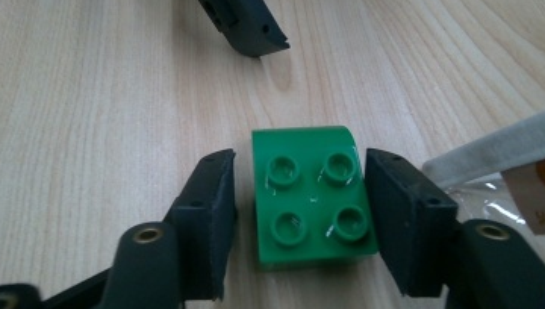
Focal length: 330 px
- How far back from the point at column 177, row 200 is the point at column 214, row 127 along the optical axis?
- My estimate is 5.5 cm.
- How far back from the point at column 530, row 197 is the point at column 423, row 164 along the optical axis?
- My estimate is 3.5 cm.
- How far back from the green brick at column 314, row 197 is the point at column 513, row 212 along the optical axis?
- My estimate is 2.7 cm.
